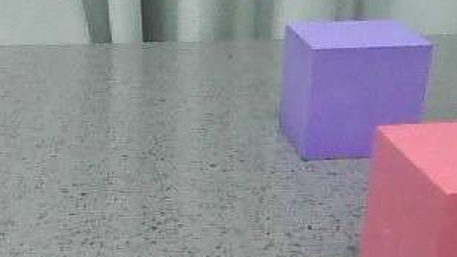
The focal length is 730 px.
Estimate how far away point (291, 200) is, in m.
0.345
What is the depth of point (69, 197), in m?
0.352
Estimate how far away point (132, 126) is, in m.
0.441
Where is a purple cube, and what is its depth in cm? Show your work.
Pixel: (354, 75)
Endpoints: (283, 91), (426, 87)
Apparent size = √((426 − 283)² + (91 − 87)²) = 143 px
Physical size ≈ 7.7 cm
Distance = focal length × physical size ÷ apparent size = 730 × 7.7 ÷ 143 = 39.3 cm
